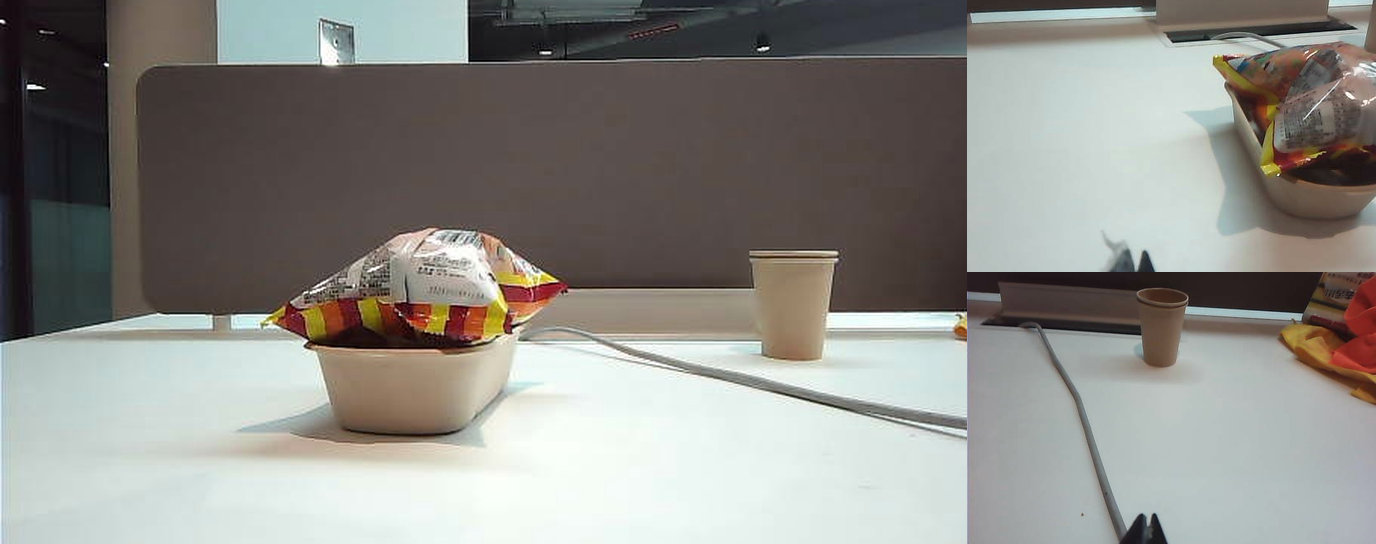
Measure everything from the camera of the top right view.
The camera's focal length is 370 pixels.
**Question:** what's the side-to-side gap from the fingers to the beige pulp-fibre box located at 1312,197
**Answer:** I'd say 11.1 centimetres right.

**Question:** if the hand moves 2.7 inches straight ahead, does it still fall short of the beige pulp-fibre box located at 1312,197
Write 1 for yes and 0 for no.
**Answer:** 1

